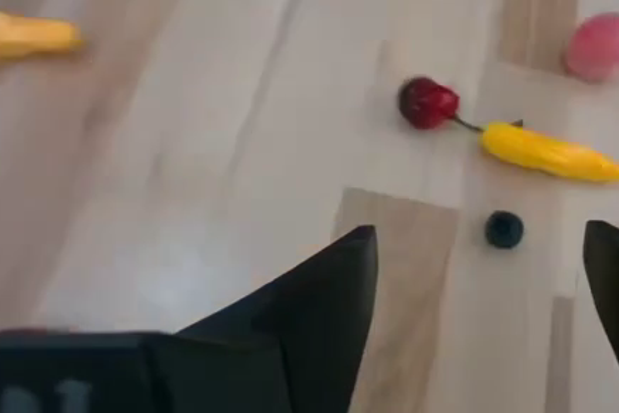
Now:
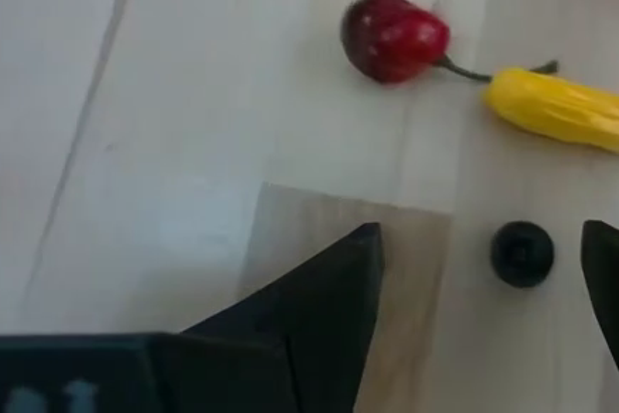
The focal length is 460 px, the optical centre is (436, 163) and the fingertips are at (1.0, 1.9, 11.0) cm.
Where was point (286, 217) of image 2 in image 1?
[359, 208]
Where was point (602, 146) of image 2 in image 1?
[549, 172]
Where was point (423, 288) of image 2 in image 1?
[442, 250]
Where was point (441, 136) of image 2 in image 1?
[453, 162]
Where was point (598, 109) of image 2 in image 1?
[546, 148]
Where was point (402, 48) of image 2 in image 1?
[433, 109]
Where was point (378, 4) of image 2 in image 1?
[420, 84]
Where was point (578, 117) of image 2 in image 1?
[535, 154]
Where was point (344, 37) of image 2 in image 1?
[398, 101]
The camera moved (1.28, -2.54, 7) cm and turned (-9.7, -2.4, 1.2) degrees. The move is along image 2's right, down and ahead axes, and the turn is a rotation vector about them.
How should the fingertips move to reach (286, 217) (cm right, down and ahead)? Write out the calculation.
In image 1: (359, 208)
Lens distortion: small
Without the rotation = (359, 208) rotated by (9.7, 2.4, -1.2) degrees = (379, 131)
Disparity in x = 379 − 286 = 93 px
Pixels from centre = 379 − 436 = -57 px
Depth = (focal length × move right − pixels from centre × move ahead) / disparity = (460 × 1.28 − (-57) × 7) / 93 = (588.8 − (-399)) / 93 = 987.8 / 93 = 10.6 cm
Right of the camera = (x − centre x) × depth / focal length = (286 − 436) × 10.6 / 460 = -3.5 cm
Down from the camera = (y − centre y) × depth / focal length = (217 − 163) × 10.6 / 460 = 1.2 cm
From the fingertips = (right, down, depth) − fingertips = (-3.5, 1.2, 10.6) − (1.0, 1.9, 11.0) = (-4.5, -0.7, -0.4) cm
If I closed now, would that point be between the fingertips? maybe
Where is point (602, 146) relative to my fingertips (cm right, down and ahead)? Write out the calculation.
In image 1: (549, 172)
Lens distortion: small
Without the rotation = (549, 172) rotated by (9.7, 2.4, -1.2) degrees = (570, 91)
Disparity in y = 91 − 146 = -55 px
Pixels from centre = 91 − 163 = -72 px
Depth = (focal length × move down − pixels from centre × move ahead) / disparity = (460 × (-2.54) − (-72) × 7) / (-55) = (-1168.4 − (-504)) / (-55) = -664.4 / (-55) = 12.1 cm
Right of the camera = (x − centre x) × depth / focal length = (602 − 436) × 12.1 / 460 = 4.4 cm
Down from the camera = (y − centre y) × depth / focal length = (146 − 163) × 12.1 / 460 = -0.4 cm
From the fingertips = (right, down, depth) − fingertips = (4.4, -0.4, 12.1) − (1.0, 1.9, 11.0) = (3.4, -2.3, 1.1) cm
If I closed now, would that point be between the fingertips? no
